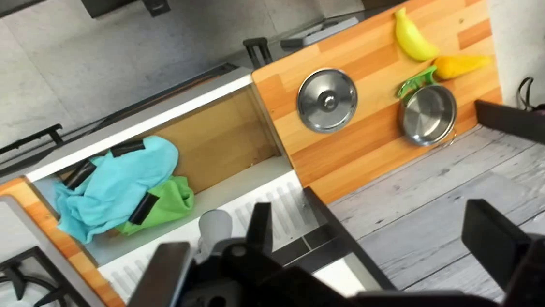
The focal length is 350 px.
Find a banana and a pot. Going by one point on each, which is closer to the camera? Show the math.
Banana: pixel (414, 38), depth ≈ 52.1 cm
Pot: pixel (428, 115), depth ≈ 58.2 cm
Comparison: 52.1 < 58.2
Closer to the camera: banana
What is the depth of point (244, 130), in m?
0.607
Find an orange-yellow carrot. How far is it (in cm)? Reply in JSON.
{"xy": [462, 66], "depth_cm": 54.3}
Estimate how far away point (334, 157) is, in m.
0.568
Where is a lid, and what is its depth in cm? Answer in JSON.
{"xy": [327, 100], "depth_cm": 52.7}
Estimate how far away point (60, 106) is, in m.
0.925
